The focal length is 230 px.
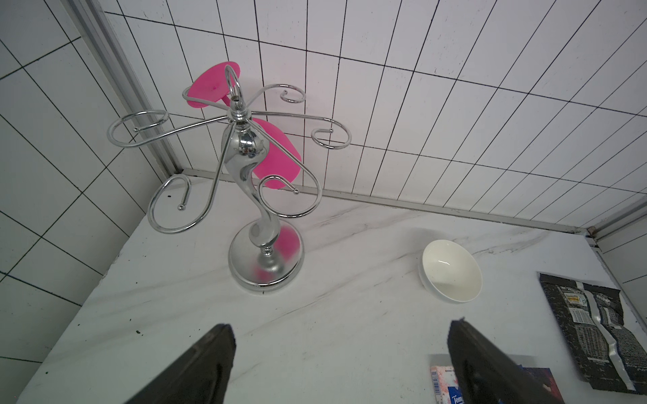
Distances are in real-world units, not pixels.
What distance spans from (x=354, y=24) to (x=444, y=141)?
11.21 inches

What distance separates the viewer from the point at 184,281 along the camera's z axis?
0.413 meters

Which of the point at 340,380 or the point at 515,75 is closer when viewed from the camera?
the point at 340,380

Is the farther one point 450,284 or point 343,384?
point 450,284

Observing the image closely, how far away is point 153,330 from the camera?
1.196 ft

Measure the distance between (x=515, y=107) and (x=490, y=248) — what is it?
306 mm

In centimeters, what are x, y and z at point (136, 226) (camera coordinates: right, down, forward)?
(-43.2, 4.8, 49.6)

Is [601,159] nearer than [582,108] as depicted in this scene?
No

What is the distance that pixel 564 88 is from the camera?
397mm

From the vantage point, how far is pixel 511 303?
0.480 m

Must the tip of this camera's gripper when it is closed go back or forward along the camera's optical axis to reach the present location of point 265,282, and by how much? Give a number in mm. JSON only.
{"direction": "forward", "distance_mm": 322}

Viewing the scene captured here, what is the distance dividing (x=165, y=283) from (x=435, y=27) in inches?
23.75

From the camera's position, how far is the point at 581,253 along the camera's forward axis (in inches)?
23.34

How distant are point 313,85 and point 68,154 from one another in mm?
406

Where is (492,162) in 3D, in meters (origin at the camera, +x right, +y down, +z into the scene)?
(0.367, -0.087, 0.523)

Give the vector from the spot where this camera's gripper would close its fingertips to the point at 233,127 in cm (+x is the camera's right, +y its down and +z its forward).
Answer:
(-9.8, -12.0, 12.7)

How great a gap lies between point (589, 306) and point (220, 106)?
77.4 cm

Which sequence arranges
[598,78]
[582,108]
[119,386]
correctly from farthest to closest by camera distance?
[582,108], [598,78], [119,386]

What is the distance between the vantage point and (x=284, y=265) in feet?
1.446

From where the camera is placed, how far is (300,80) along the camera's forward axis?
0.414 m

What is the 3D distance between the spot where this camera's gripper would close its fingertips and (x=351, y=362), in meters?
0.347

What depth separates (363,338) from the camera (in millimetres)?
402

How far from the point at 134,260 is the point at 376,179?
20.89 inches

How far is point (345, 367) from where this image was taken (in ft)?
1.222

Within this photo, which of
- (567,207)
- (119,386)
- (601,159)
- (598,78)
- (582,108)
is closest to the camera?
(119,386)

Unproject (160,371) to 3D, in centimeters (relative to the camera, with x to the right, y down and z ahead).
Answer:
(-25.8, 23.5, 33.7)

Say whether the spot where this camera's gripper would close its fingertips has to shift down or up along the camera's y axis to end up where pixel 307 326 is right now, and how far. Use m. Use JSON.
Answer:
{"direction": "down", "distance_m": 0.154}
